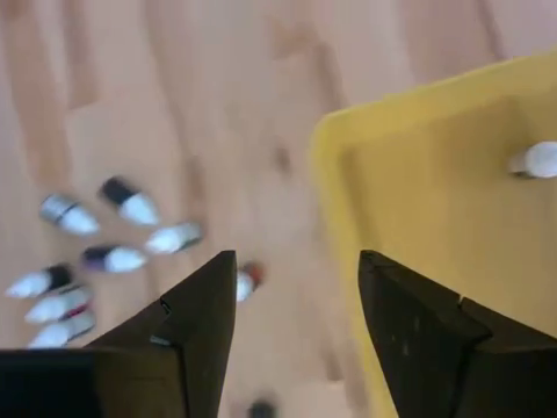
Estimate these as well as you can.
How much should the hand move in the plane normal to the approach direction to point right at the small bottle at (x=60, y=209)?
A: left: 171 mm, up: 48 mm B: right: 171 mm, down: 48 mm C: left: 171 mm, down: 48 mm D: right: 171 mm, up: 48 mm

C

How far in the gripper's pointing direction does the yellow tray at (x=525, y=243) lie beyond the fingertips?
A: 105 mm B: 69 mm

A

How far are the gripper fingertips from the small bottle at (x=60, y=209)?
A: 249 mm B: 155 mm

A

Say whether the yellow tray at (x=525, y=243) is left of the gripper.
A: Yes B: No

B

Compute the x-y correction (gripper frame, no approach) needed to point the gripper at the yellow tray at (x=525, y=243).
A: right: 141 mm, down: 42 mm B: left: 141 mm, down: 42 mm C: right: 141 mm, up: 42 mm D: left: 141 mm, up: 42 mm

A

